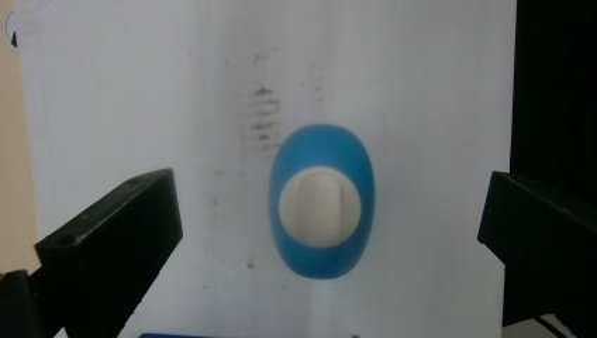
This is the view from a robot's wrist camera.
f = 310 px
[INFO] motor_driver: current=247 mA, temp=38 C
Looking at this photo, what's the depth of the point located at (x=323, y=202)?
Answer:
4.5 inches
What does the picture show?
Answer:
A blue oval object with a white round part sits on a smudged white surface, between two black gripper fingers.
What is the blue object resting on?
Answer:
The blue object is on a white surface with dark smudges.
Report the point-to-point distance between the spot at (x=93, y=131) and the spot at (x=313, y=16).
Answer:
10.2 inches
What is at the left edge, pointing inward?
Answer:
A black gripper finger
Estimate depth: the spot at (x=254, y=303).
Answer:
12.8 inches
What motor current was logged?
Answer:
The logged motor current was 247 mA.
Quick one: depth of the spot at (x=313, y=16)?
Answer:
11.6 inches
